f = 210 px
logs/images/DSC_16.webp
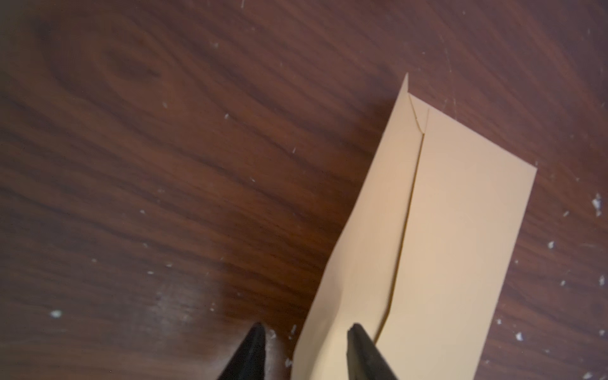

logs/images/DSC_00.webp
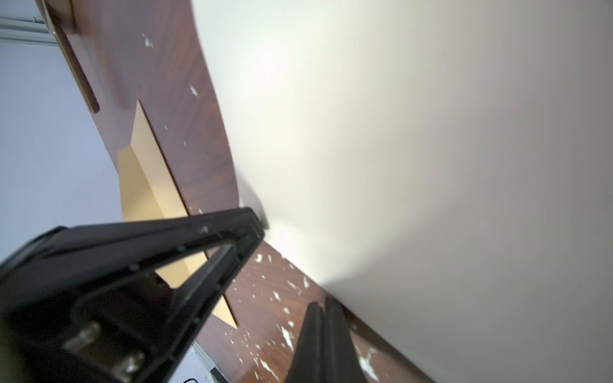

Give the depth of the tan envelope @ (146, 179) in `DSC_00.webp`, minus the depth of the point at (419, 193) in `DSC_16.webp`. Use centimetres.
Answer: 14.0 centimetres
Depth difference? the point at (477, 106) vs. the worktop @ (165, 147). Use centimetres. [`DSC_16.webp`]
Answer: 4.0 centimetres
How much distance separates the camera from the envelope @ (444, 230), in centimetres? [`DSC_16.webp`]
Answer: 12.9 centimetres
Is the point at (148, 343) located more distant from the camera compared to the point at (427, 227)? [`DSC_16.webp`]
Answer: no
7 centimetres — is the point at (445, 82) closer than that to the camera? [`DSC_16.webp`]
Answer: no
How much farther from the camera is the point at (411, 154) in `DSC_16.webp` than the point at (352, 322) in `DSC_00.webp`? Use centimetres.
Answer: 2.4 centimetres
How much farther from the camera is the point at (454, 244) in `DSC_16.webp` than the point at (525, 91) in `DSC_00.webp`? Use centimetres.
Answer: 9.2 centimetres
